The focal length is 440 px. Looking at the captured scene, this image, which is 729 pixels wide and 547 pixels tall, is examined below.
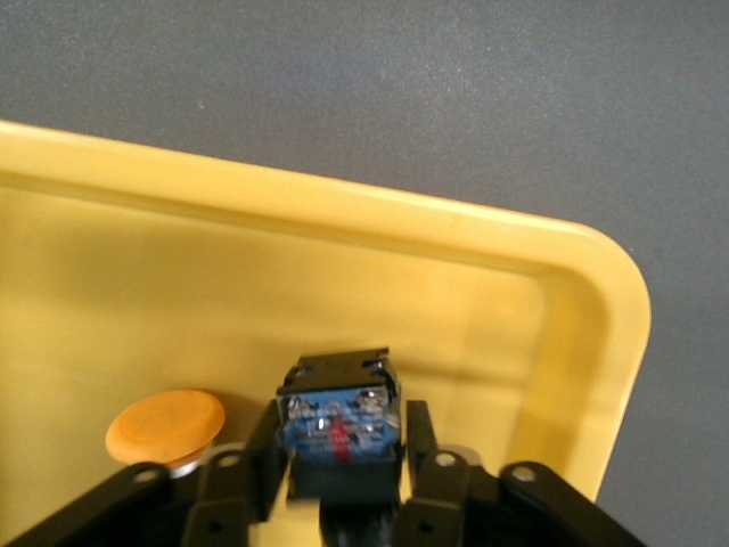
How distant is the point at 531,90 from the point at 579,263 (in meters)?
0.07

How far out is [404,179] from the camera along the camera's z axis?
0.544 feet

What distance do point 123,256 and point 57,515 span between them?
9.5cm

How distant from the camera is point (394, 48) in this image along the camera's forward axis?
0.511 ft

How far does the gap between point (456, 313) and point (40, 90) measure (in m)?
0.17

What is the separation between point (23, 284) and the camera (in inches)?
6.49

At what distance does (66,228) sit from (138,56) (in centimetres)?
6.7

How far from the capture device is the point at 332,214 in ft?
0.46

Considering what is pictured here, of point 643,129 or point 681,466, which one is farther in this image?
point 681,466

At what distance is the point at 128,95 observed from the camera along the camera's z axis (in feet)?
0.51

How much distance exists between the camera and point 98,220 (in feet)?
0.53

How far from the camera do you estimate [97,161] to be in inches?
5.18

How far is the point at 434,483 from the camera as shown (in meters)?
0.10

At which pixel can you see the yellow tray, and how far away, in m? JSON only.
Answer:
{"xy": [591, 296], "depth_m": 0.155}

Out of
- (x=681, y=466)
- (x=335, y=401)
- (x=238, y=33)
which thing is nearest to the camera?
(x=335, y=401)

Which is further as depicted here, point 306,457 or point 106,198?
point 106,198

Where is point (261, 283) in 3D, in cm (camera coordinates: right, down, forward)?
(-4.1, 0.3, 17.0)

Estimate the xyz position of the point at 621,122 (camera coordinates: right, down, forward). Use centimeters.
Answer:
(9.6, -5.8, 16.5)
